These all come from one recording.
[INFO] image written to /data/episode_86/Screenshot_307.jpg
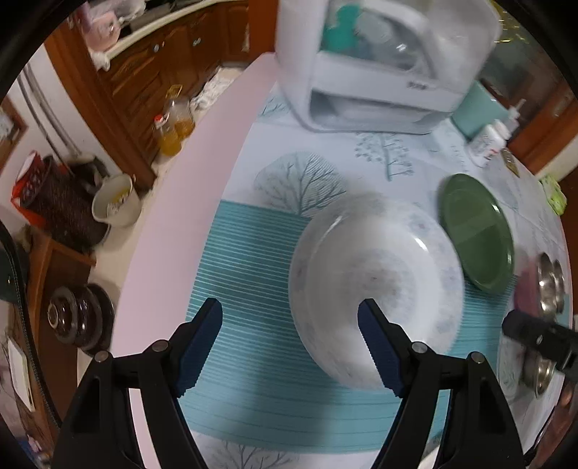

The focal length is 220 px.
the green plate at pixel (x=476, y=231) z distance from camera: 22.9 centimetres
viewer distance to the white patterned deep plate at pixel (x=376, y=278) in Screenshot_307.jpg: 19.5 centimetres
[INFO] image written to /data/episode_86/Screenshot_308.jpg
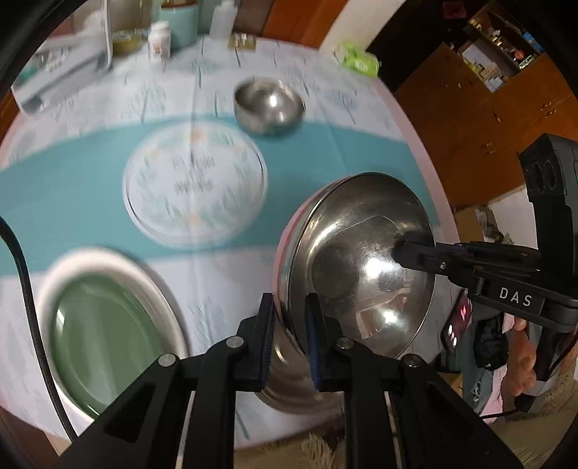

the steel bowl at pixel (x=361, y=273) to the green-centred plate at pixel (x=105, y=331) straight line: 26.8 centimetres
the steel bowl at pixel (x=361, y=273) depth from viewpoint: 16.4 centimetres
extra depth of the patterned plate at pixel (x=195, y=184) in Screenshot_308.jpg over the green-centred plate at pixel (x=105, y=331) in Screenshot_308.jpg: 9.4 centimetres
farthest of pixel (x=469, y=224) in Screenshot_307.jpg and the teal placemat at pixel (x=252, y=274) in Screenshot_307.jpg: Pixel (x=469, y=224) in Screenshot_307.jpg
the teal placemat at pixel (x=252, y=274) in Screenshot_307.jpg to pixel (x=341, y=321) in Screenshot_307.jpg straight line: 8.8 centimetres
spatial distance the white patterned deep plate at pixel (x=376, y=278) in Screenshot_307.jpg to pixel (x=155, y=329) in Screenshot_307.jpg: 21.2 centimetres
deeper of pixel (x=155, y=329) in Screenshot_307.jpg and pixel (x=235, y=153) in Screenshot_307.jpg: Pixel (x=235, y=153) in Screenshot_307.jpg
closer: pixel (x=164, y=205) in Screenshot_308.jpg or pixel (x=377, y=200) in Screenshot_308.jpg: Pixel (x=377, y=200) in Screenshot_308.jpg
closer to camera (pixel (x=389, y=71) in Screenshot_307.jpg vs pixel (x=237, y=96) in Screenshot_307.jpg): Pixel (x=389, y=71) in Screenshot_307.jpg
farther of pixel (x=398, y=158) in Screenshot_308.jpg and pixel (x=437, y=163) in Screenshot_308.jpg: Pixel (x=437, y=163) in Screenshot_308.jpg
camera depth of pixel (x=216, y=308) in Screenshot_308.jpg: 23.4 centimetres
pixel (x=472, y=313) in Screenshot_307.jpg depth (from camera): 19.5 centimetres
